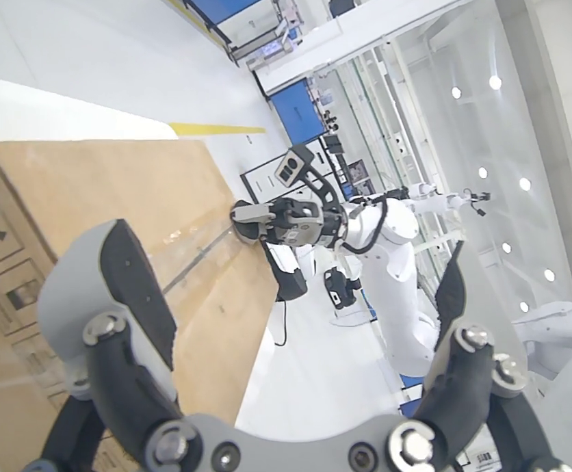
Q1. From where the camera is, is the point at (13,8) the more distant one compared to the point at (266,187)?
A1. nope

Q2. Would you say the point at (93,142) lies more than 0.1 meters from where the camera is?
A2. yep

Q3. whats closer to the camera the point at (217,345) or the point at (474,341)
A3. the point at (474,341)

